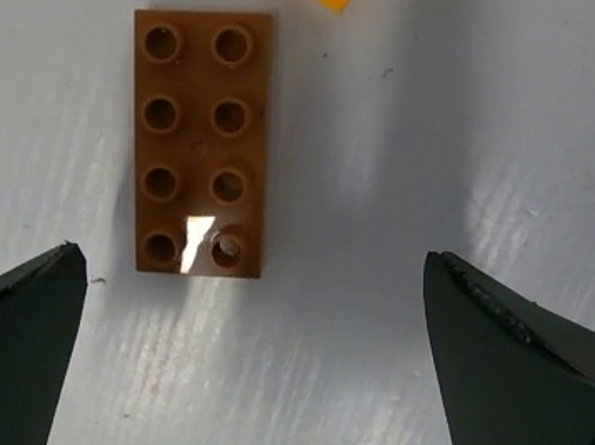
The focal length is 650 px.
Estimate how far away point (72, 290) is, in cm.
14.4
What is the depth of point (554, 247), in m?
0.162
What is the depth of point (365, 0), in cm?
15.3
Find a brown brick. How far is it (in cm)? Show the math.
Position in the image: (205, 142)
Edge pixels: (195, 274), (204, 12)
Span in the image = sqrt((204 - 195)**2 + (274 - 12)**2) = 262 px
Real span ~ 6.2 cm
Distance from the camera = focal length * real span / span in the image = 650 * 6.2 / 262 = 15.4 cm
